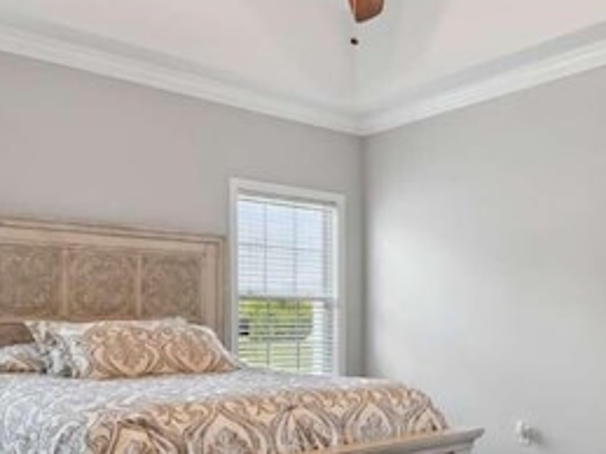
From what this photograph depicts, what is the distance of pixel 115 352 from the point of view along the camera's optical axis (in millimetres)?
3493

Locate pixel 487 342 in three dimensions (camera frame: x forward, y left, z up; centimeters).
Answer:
(455, -124, -77)

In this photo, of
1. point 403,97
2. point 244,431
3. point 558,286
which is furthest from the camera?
point 403,97

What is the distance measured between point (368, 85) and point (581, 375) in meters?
2.48

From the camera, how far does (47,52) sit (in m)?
4.37

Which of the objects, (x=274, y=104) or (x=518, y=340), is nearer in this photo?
(x=518, y=340)

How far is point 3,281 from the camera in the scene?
401cm

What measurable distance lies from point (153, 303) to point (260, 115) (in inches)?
62.3

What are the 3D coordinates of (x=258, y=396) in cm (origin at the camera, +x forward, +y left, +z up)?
(254, 16, -62)

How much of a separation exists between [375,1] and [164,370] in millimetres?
1998

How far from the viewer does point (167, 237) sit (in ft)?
15.0

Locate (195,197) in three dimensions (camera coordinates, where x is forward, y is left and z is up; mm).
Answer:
(4836, 682, 167)

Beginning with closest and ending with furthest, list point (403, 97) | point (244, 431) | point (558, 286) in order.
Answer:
1. point (244, 431)
2. point (558, 286)
3. point (403, 97)

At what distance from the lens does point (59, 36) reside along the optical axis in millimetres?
4316

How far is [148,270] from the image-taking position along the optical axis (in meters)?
4.49

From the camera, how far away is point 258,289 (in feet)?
16.7

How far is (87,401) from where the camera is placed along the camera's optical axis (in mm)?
2535

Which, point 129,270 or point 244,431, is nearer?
point 244,431

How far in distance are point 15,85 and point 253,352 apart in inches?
85.6

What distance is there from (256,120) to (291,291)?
4.05 feet

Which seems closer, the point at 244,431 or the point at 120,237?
the point at 244,431

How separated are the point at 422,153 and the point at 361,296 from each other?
3.99 ft

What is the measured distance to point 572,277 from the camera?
407cm
